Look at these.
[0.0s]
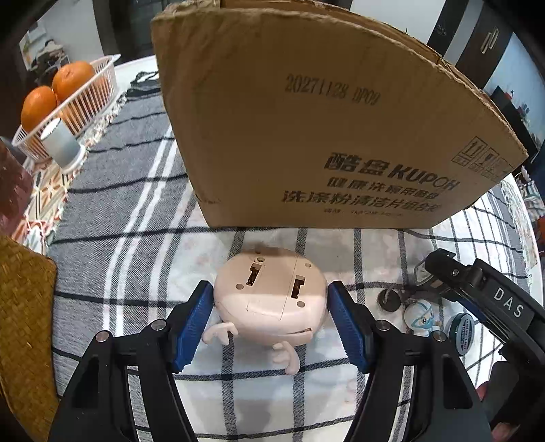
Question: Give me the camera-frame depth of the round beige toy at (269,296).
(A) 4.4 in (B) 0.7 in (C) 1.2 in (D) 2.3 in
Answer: (A)

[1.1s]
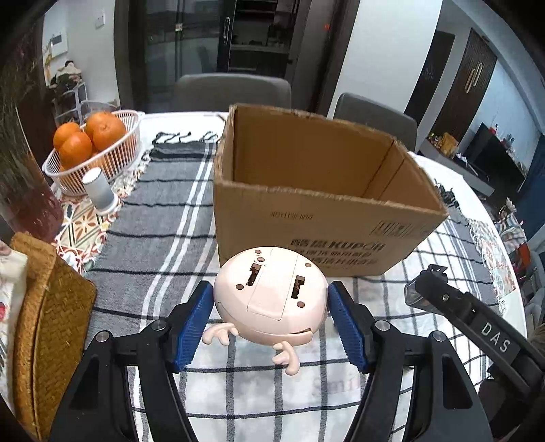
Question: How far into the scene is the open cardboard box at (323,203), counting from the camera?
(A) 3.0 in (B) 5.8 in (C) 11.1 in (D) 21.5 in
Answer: (B)

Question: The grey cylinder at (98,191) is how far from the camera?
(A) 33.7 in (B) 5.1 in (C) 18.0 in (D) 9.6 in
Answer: (D)

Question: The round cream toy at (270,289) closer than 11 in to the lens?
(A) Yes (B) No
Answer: (A)

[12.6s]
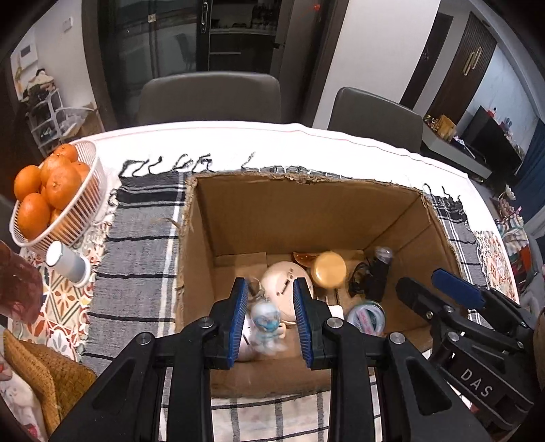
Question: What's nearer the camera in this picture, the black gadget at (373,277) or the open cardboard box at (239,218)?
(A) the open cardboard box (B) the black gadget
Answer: (A)

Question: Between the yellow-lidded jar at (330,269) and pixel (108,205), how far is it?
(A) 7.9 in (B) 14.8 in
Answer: (B)

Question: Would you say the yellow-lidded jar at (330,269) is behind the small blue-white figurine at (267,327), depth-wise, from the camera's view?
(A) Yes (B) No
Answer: (A)

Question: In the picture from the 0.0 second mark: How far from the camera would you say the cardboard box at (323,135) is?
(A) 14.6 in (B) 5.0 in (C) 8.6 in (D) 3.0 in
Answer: (D)

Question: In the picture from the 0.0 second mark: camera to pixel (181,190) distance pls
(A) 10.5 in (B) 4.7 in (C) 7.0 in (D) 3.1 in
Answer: (C)

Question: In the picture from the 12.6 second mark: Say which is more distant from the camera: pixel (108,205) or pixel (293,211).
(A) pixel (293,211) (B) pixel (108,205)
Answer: (B)

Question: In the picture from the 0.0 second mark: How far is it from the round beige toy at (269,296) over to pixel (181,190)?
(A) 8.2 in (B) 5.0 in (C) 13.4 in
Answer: (B)

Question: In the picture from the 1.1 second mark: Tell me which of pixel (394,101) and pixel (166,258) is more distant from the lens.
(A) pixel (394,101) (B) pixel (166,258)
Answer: (A)

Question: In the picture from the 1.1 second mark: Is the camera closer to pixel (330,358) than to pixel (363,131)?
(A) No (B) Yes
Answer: (B)

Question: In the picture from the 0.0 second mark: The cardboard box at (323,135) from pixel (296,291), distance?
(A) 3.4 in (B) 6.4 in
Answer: (A)

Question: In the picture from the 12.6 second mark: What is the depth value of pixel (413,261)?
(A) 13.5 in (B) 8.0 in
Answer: (B)

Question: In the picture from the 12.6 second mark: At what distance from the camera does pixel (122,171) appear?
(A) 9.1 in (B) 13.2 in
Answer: (B)

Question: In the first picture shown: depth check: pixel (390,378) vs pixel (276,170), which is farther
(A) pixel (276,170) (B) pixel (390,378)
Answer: (A)

